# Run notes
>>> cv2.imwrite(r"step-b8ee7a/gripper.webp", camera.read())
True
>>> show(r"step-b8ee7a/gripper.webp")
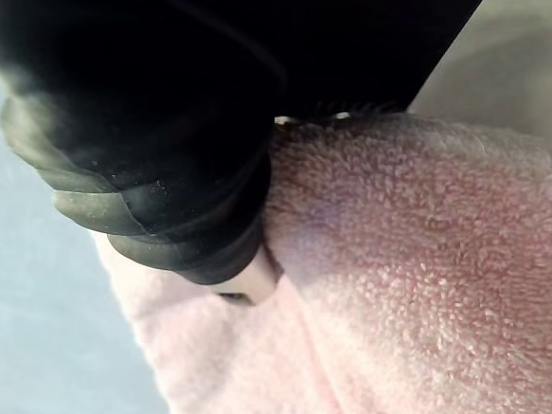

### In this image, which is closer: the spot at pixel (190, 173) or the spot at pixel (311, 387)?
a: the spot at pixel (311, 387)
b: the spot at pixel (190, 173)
b

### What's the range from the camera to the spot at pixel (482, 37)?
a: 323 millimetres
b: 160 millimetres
b

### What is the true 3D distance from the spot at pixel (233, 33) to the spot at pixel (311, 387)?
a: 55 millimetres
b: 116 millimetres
b

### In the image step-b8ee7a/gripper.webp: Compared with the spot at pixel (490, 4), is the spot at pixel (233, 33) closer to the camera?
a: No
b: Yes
b

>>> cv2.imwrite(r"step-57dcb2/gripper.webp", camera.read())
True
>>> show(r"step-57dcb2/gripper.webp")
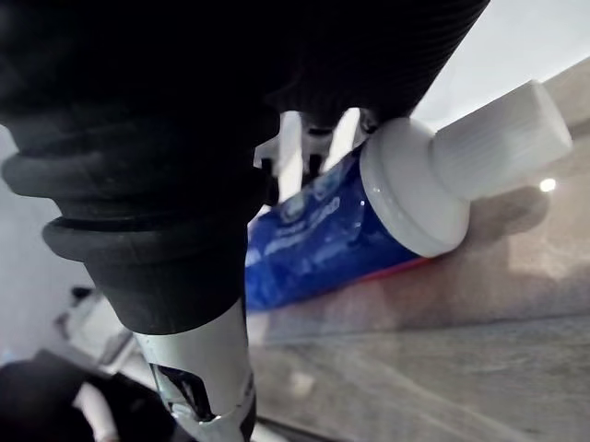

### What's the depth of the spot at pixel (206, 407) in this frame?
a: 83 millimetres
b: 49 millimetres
a

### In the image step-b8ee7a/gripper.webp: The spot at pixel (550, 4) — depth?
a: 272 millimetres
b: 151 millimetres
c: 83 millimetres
b

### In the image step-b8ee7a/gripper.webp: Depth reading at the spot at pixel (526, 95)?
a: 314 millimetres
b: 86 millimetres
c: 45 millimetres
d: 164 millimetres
d

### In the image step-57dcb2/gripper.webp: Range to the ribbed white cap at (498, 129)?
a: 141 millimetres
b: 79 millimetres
b

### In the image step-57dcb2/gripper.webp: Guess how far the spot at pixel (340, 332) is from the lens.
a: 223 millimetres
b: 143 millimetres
b

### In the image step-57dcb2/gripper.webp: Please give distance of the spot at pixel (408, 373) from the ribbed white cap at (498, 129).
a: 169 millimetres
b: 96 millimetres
b

